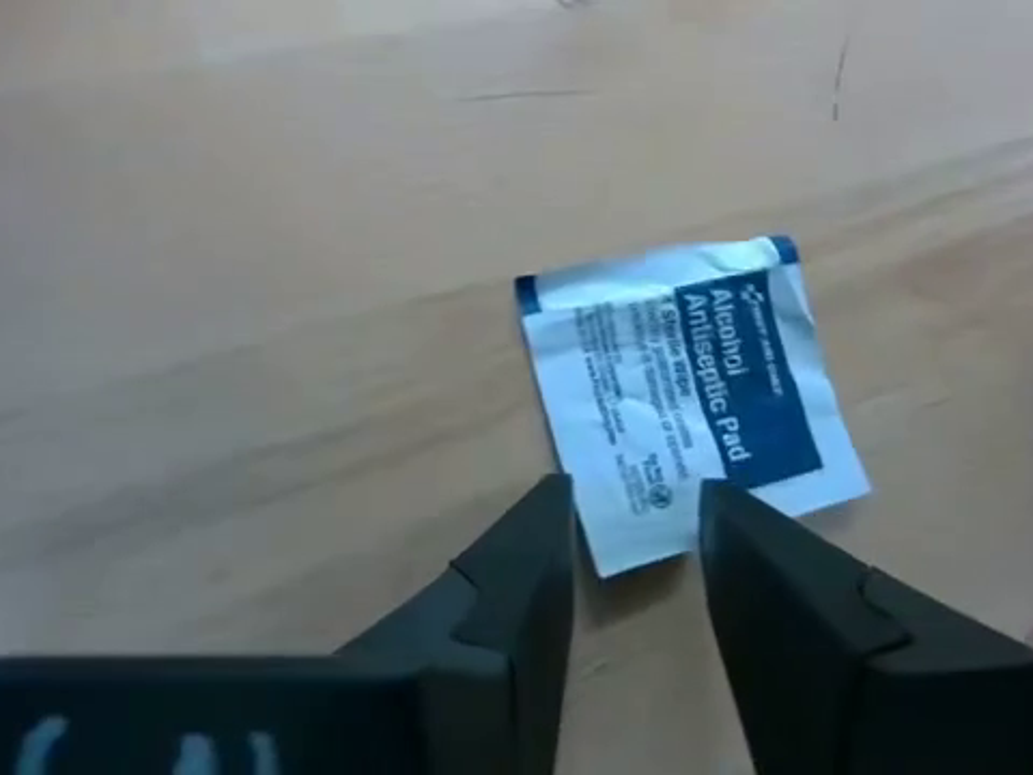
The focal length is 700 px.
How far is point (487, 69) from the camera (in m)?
0.12
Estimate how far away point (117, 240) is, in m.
0.10
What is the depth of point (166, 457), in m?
0.10
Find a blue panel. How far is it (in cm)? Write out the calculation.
Location: (754, 377)
Edge pixels: (716, 278), (775, 481)
Apparent size = sqrt((775 - 716)^2 + (481 - 278)^2) = 211 px
Physical size ≈ 3.6 cm
Distance from the camera = focal length * physical size / apparent size = 700 * 3.6 / 211 = 11.9 cm
